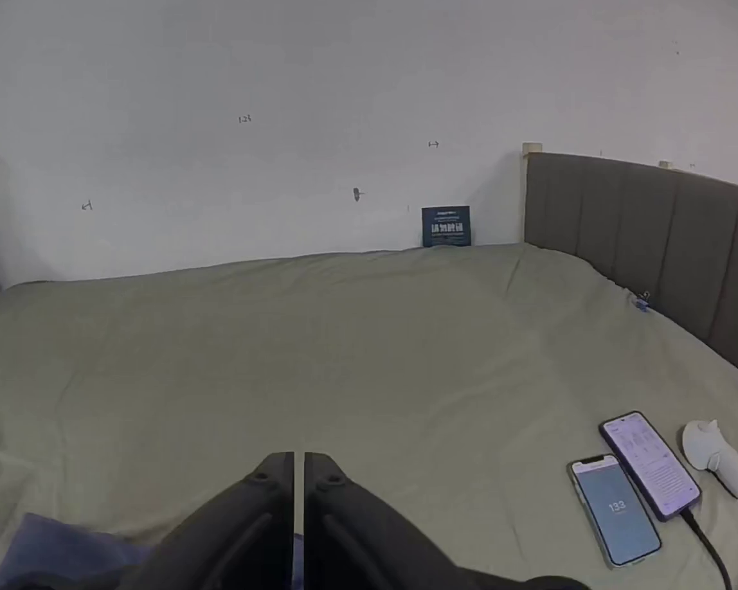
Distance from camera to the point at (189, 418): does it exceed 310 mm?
Yes.
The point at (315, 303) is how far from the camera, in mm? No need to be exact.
777 mm.
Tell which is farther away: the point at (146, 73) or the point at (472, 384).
The point at (146, 73).
